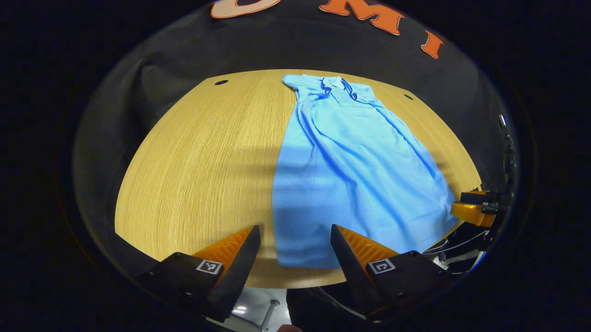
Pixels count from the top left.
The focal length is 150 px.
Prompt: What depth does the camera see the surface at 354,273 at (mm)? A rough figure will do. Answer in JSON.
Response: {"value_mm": 71}

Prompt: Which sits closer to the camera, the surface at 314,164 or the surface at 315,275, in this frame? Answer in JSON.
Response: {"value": "surface at 315,275"}

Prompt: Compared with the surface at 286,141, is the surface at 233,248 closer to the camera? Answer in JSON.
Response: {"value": true}

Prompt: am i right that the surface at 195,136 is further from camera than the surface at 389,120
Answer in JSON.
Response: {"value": false}

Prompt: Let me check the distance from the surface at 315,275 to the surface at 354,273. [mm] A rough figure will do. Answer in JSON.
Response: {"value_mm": 84}

